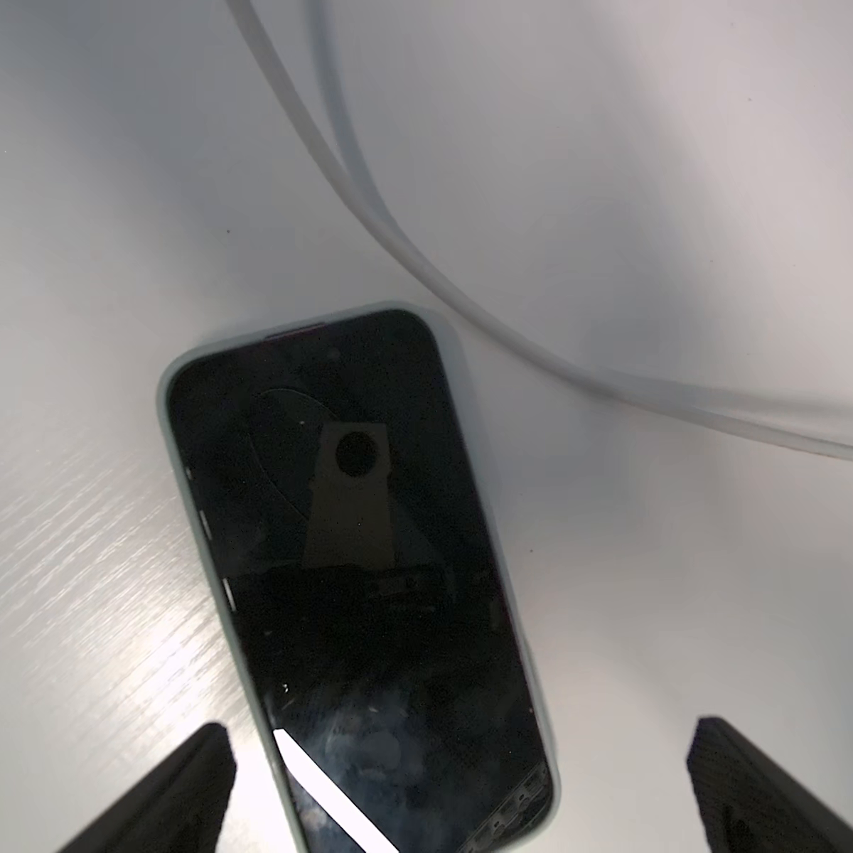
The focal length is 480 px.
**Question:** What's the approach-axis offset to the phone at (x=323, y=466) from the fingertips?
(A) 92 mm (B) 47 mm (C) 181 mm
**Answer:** B

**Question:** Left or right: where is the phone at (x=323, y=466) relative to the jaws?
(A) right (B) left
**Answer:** B

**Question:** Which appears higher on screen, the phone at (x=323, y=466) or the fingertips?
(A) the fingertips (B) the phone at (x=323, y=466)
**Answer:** B

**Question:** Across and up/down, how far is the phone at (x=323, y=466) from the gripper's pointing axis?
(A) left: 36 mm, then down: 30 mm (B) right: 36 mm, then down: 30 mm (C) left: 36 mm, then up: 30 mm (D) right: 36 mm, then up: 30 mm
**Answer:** C

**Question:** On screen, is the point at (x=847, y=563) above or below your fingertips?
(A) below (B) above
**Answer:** B

